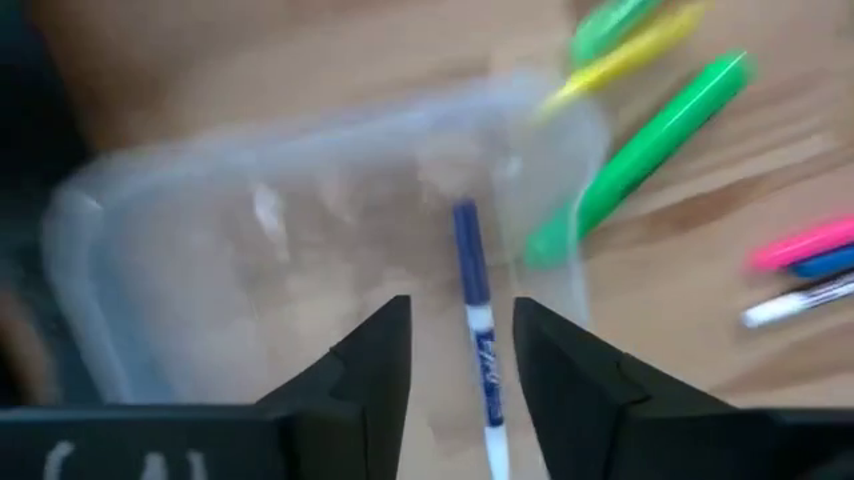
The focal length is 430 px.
1. If the fat green marker located at 641,154 and the blue marker located at 474,320 were both pushed rightward across the camera's view, which of the blue marker located at 474,320 or the fat green marker located at 641,154 would be in the lead?
The fat green marker.
2. After rotating the image a quarter turn to the right, would the fat green marker located at 641,154 sit below or above the blue marker located at 474,320?
Below.
